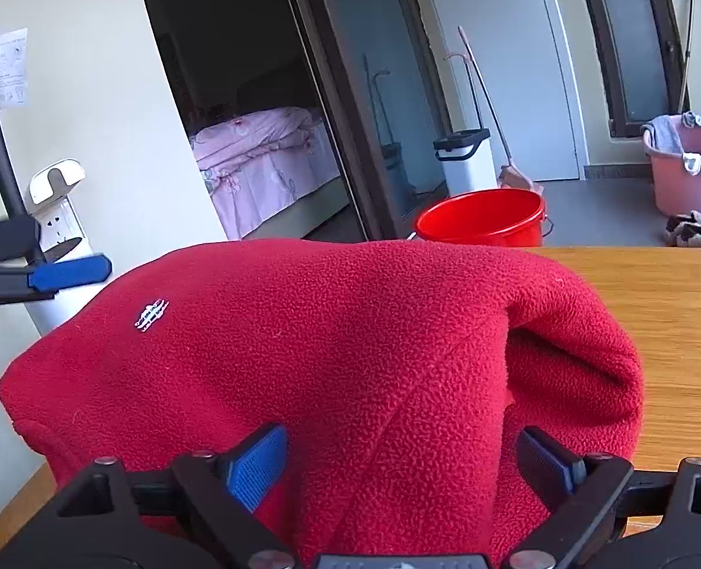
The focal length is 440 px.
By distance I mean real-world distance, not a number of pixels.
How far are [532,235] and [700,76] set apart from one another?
63.83 inches

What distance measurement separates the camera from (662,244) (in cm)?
130.5

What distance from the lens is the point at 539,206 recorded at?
103.3 cm

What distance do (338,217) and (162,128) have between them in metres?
1.715

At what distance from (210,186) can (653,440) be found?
1806 millimetres

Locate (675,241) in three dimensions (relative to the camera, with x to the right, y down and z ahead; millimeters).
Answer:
(1130, -181, 1244)

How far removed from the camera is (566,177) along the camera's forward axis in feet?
7.113

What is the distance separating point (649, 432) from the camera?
0.183 meters

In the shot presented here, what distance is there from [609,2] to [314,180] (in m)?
1.837

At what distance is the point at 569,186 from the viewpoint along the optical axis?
207.3cm

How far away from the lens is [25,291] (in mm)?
245

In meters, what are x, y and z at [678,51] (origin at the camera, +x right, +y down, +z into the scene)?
(1.536, -1.216, 1.492)

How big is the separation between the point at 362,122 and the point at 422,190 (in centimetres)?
91.8

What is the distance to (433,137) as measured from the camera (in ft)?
7.714

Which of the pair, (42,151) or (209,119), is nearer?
(42,151)

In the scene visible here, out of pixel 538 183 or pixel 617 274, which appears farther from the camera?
pixel 538 183

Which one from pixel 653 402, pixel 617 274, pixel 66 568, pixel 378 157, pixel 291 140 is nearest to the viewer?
pixel 66 568

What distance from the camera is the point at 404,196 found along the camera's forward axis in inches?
87.04

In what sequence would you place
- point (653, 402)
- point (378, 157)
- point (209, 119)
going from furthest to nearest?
1. point (209, 119)
2. point (378, 157)
3. point (653, 402)

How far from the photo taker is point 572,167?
2122mm

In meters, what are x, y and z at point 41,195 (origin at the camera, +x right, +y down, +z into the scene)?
(-0.477, -0.147, 0.547)

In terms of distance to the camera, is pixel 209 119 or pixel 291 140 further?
pixel 209 119

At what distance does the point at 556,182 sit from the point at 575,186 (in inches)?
5.82
